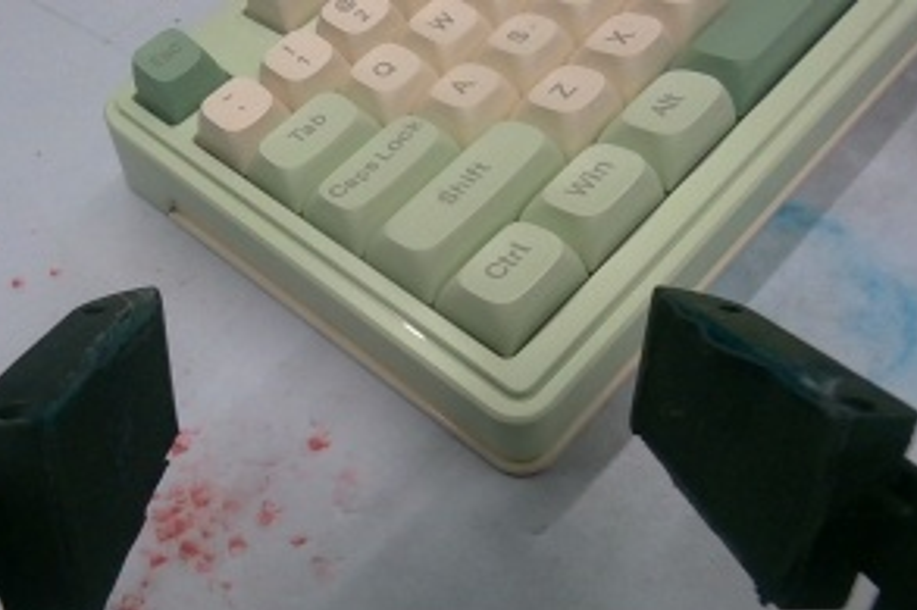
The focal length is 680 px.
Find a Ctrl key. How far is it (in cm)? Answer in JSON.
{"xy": [524, 273], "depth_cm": 11.7}
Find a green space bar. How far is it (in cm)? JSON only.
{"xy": [762, 32], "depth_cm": 13.4}
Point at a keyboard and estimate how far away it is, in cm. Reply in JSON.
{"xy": [474, 164], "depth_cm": 13.2}
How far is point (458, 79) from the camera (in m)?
0.144
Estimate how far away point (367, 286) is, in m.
0.131
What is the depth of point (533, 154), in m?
0.129
